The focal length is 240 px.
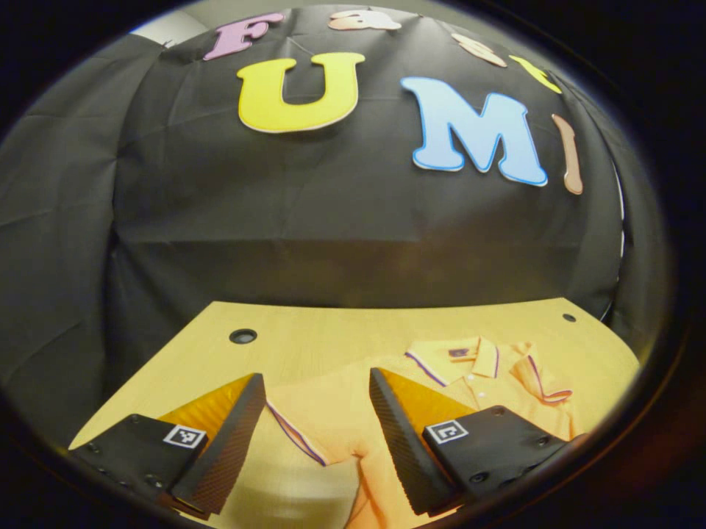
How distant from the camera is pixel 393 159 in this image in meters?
0.498

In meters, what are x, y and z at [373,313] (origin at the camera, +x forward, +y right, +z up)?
(0.547, 0.050, -0.130)

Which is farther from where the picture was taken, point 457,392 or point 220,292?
point 220,292

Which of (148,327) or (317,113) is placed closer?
(317,113)

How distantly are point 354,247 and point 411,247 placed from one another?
135mm

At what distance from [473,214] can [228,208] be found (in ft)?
1.985

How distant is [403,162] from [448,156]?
0.121 metres

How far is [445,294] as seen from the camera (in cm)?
57.7

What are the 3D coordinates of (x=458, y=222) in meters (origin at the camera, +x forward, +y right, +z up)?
(0.518, 0.256, 0.114)

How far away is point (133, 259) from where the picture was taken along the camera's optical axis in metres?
0.533

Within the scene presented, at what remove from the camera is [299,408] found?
0.259 meters

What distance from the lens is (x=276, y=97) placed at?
1.486 ft

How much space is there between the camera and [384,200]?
519 millimetres

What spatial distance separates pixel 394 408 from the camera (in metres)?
0.096

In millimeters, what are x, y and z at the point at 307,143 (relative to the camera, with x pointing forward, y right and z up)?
(487, -97, 330)

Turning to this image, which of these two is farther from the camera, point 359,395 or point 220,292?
point 220,292

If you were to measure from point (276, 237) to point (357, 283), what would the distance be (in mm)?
228

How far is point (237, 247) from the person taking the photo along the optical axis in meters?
0.532

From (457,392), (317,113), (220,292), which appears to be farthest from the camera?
(220,292)

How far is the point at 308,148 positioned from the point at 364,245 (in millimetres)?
295

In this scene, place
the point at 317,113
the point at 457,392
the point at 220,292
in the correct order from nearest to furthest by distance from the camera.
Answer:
the point at 457,392
the point at 317,113
the point at 220,292

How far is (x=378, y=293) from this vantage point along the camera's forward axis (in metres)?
0.570

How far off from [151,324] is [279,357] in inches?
24.73
